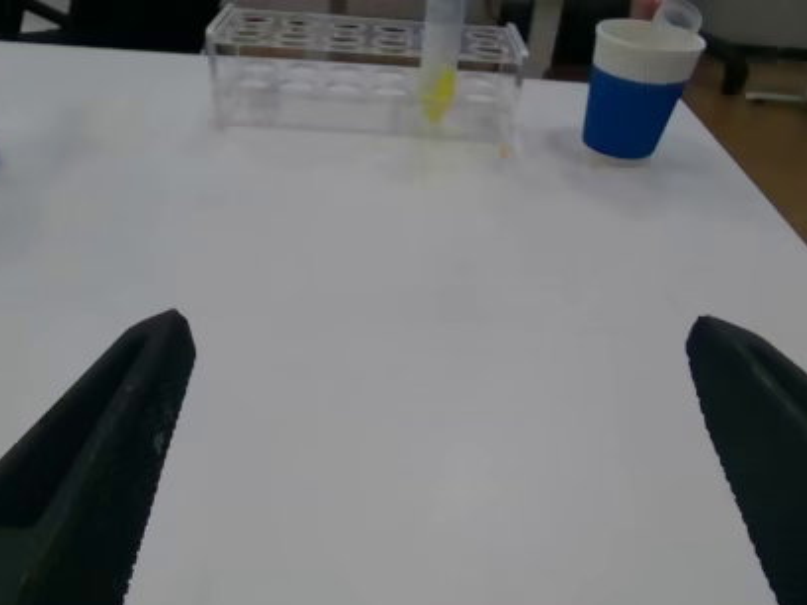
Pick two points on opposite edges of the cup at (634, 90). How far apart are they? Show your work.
Real size ≈ 6.5 cm
Edges: (592, 79), (676, 101)
Size in pixels = √((676 − 592)² + (101 − 79)²) = 87 px
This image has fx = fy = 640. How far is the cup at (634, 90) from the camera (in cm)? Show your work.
Depth = focal length × real size ÷ size in pixels = 640 × 6.5 ÷ 87 = 47.8 cm
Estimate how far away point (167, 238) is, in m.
0.397
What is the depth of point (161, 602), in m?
0.229
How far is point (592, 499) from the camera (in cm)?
27.5
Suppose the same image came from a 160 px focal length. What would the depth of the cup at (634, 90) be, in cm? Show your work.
Depth = focal length × real size ÷ size in pixels = 160 × 6.5 ÷ 87 = 12.0 cm
